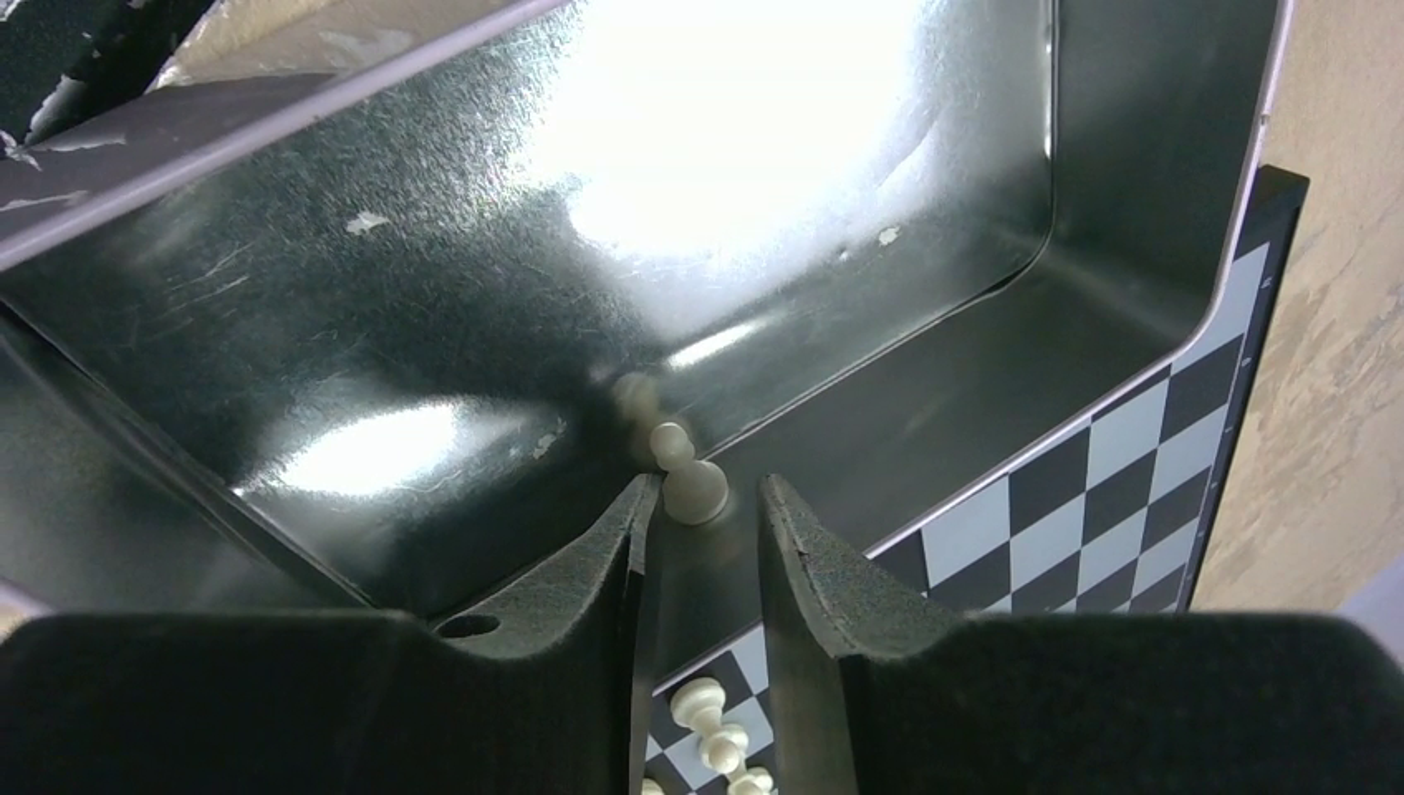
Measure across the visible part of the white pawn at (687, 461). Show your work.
Real size ≈ 2.2 cm
Opposite edges: (679, 426), (702, 522)
Size in pixels = √((702 − 679)² + (522 − 426)²) = 99 px
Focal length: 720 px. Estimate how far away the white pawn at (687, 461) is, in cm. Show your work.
Depth = focal length × real size ÷ size in pixels = 720 × 2.2 ÷ 99 = 16.0 cm
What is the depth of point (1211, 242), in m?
0.14
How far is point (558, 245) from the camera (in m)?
0.13
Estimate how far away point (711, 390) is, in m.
0.17
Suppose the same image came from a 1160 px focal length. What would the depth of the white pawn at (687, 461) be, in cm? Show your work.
Depth = focal length × real size ÷ size in pixels = 1160 × 2.2 ÷ 99 = 25.8 cm
